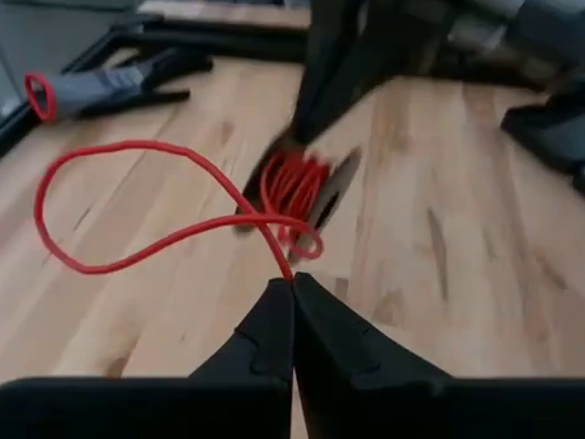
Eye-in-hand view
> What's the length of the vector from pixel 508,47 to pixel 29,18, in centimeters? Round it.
329 centimeters
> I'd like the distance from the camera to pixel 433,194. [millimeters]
384 millimeters
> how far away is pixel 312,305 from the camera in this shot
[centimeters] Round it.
9 centimeters
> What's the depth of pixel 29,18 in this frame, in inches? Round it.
102 inches
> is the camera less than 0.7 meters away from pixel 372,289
yes
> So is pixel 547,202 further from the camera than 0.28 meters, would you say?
yes
